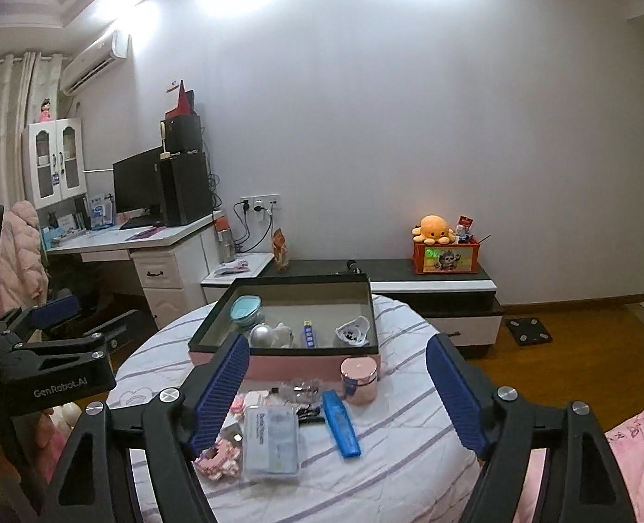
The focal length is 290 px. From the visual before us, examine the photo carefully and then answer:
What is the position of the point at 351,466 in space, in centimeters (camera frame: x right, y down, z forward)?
(2.8, 21.7, 24.5)

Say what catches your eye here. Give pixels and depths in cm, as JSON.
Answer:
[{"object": "blue marker", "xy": [340, 424], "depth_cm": 29.2}, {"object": "pink cup", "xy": [360, 380], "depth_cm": 31.7}]

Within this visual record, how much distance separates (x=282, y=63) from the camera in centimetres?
129.0

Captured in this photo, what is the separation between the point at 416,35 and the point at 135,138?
1.913 m

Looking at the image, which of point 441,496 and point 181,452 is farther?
point 441,496

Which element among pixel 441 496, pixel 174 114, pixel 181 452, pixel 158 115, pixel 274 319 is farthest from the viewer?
pixel 158 115

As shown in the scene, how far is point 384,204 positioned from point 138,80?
1940mm

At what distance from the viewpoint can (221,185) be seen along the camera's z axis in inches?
63.39

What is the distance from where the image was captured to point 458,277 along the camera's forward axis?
1308 mm

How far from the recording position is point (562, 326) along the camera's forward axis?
4.396 feet

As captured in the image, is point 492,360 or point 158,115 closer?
point 492,360

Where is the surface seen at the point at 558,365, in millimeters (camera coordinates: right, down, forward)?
(1254, 558, 1064)

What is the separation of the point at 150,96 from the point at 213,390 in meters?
2.145

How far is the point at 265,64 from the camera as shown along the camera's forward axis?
1.304 meters

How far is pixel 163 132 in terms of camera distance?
122.9cm

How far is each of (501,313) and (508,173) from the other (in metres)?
0.775

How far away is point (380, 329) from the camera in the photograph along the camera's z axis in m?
0.478

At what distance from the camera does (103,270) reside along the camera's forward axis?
2.114 meters
